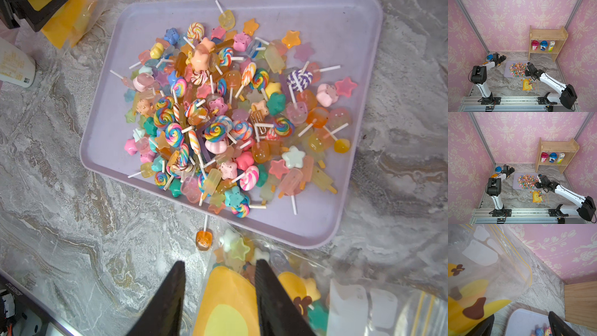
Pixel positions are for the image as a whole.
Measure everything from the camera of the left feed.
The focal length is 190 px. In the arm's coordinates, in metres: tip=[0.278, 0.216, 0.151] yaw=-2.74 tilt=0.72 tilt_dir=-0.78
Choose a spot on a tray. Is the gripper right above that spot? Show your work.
Tray: at (358, 25)
Going straight down, the gripper lands at: (253, 233)
Gap right in the picture ≈ 0.121 m
Gap up in the picture ≈ 0.217 m
Picture right, in the arm's axes = (cos(yaw), sin(yaw)) = (cos(-2.74), sin(-2.74)) = (-0.920, -0.391)
Picture up, in the arm's axes = (-sin(yaw), cos(yaw)) = (0.391, -0.920)
Move = gap right × picture right + gap up × picture up = 0.121 × (-0.920, -0.391) + 0.217 × (0.391, -0.920) = (-0.026, -0.247) m
Target = tip + move = (0.278, 0.216) + (-0.026, -0.247) = (0.252, -0.031) m
Length of the move = √((-0.026)² + (-0.247)²) = 0.248 m
Lined up (within 0.02 m)? 0.248 ≥ 0.02, so no
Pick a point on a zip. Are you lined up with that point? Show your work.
Zip: at (419, 308)
Going straight down, the gripper lands at: (253, 233)
Gap right in the picture ≈ 0.144 m
Gap up in the picture ≈ -0.054 m
Picture right, in the arm's axes = (cos(yaw), sin(yaw)) = (cos(-2.74), sin(-2.74)) = (-0.920, -0.391)
Picture up, in the arm's axes = (-sin(yaw), cos(yaw)) = (0.391, -0.920)
Move = gap right × picture right + gap up × picture up = 0.144 × (-0.920, -0.391) + (-0.054) × (0.391, -0.920) = (-0.154, -0.007) m
Target = tip + move = (0.278, 0.216) + (-0.154, -0.007) = (0.124, 0.209) m
Length of the move = √((-0.154)² + (-0.007)²) = 0.154 m
Lined up (within 0.02 m)? 0.154 ≥ 0.02, so no
